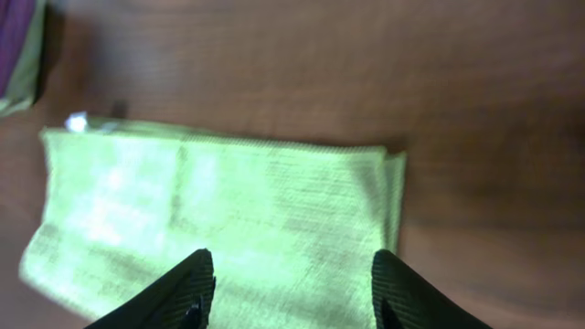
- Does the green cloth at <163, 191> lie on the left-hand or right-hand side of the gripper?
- Pretty sure it's left.
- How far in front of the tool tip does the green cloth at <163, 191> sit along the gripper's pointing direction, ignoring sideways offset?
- Around 4.9 in forward.
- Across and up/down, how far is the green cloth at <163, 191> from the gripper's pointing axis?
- The gripper should go 3.8 in left and 1.7 in down.
